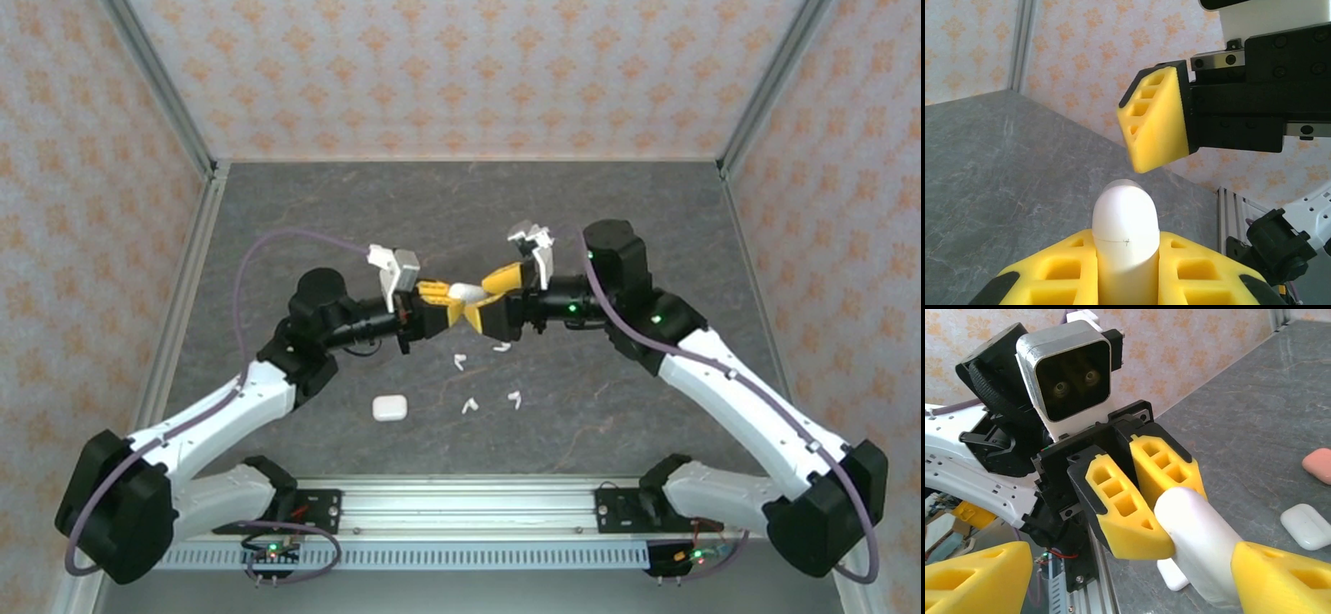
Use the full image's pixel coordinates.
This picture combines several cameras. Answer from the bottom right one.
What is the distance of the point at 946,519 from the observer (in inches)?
33.39

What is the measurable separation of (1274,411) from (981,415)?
20.03 inches

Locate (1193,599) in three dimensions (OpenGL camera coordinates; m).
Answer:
(0.089, -0.199, -0.349)

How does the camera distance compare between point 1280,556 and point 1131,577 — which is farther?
point 1131,577

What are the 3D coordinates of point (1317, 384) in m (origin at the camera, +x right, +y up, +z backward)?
(0.366, 0.146, -0.481)

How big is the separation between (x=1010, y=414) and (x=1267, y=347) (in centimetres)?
68.0

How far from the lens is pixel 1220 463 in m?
0.479

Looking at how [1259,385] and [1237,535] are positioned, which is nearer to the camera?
[1237,535]

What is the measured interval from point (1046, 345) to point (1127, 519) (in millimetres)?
90

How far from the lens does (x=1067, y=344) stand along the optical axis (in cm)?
11.6

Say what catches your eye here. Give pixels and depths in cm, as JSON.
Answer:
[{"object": "pink case", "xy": [1319, 465], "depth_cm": 35.9}]

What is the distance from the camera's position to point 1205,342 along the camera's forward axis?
0.711 meters

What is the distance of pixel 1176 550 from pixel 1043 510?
14.85 inches

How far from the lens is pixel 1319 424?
0.422 metres

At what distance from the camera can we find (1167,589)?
14.85 inches

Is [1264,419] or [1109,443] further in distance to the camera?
[1264,419]

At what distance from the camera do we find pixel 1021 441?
249 millimetres

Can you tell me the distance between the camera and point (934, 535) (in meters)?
0.818
